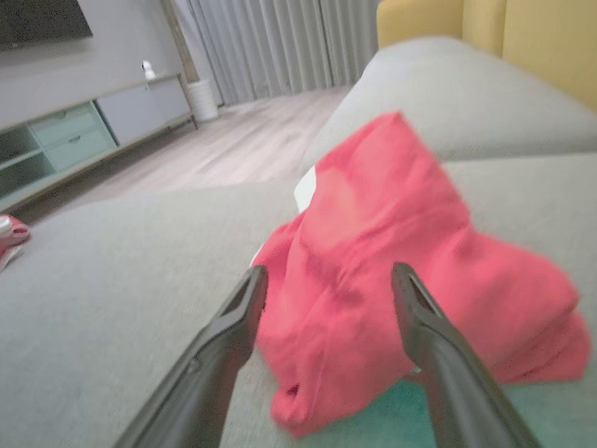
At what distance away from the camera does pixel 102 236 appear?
39.4cm

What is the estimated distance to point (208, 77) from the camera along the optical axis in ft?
12.382

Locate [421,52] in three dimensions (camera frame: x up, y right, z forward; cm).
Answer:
(79.7, 57.1, 143.4)

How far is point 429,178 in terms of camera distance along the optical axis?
15.4 centimetres

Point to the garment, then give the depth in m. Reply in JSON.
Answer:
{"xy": [374, 279], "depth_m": 0.118}

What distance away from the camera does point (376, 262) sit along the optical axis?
12.2 centimetres

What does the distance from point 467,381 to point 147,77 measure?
10.528 ft

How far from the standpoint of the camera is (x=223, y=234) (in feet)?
1.029

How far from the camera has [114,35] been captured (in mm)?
2669

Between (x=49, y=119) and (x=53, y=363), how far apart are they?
2172mm

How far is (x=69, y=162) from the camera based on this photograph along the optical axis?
1968 millimetres

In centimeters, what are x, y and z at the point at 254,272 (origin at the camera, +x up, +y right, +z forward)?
(-1.6, -1.5, 10.2)

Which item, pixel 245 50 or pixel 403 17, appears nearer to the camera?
pixel 403 17

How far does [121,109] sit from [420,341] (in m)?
2.667

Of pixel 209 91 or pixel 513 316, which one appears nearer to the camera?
pixel 513 316

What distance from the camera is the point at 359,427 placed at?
5.23 inches

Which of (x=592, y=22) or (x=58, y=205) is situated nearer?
(x=592, y=22)

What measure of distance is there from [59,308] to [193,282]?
0.428 feet
